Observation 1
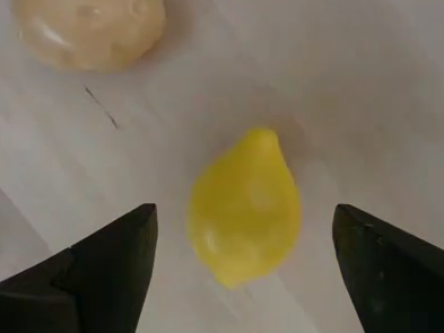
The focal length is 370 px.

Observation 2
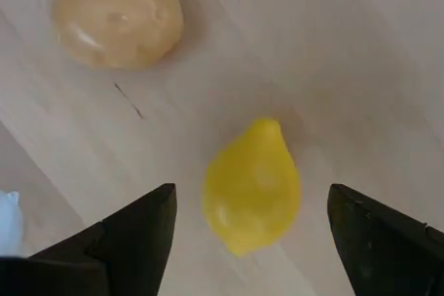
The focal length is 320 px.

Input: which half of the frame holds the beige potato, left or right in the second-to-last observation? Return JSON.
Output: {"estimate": "left"}
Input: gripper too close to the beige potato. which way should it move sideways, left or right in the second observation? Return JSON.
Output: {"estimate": "right"}
